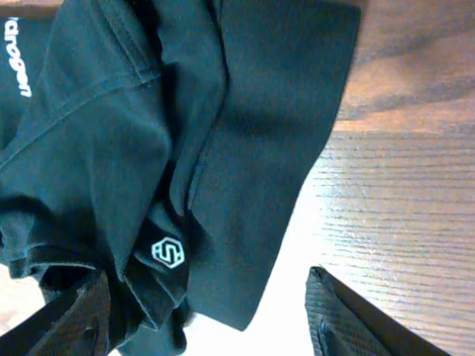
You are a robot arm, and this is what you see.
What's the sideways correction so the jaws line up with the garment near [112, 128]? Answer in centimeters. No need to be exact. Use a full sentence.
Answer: Centering the tool tip on the garment near [112, 128] calls for a sideways translation of 5 centimeters left.
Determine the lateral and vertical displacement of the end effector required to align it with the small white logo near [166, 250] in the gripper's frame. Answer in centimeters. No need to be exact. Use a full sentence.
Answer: In the end effector's frame, pointing the fingers straight at the small white logo near [166, 250] calls for a shift of 2 centimeters left and 4 centimeters down.
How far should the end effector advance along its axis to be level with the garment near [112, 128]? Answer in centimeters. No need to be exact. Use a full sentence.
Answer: The garment near [112, 128] lies ahead of the gripper tips, along the gripper axis, by 11 centimeters.
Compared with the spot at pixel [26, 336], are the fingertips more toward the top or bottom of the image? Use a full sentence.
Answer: The fingertips are closer to the top edge than the spot at pixel [26, 336].
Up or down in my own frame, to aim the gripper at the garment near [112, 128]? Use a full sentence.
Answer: For pointing at the garment near [112, 128], the required vertical shift in the gripper's frame is up.
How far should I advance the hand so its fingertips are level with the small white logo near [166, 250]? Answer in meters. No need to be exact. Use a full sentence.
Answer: The gripper's remaining advance to be level with the small white logo near [166, 250] is 0.07 meters.
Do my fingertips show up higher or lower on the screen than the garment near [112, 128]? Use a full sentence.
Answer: In the photo, the fingertips appear lower than the garment near [112, 128].
